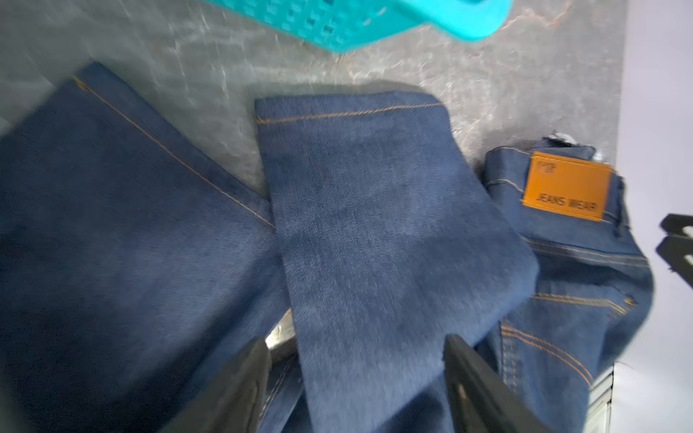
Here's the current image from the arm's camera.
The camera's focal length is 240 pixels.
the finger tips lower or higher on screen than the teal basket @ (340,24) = Lower.
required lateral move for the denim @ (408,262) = Right.
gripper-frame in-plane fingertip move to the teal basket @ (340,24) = Left 0.3 centimetres, up 11.5 centimetres.
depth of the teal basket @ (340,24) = 13.5 centimetres.
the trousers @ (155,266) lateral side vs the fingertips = Left.
